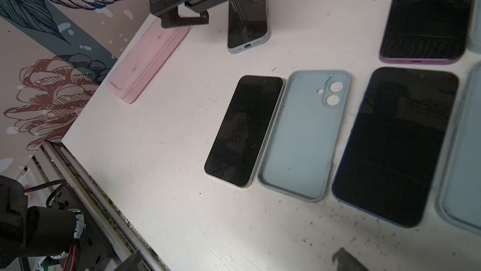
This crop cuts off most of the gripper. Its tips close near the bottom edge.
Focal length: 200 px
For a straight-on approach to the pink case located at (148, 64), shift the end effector 18.4 centimetres to the left and 5.4 centimetres up.
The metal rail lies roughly 28.6 centimetres from the fingertips.
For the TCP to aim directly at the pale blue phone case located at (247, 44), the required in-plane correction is 1.0 centimetres to the right and 8.7 centimetres up.
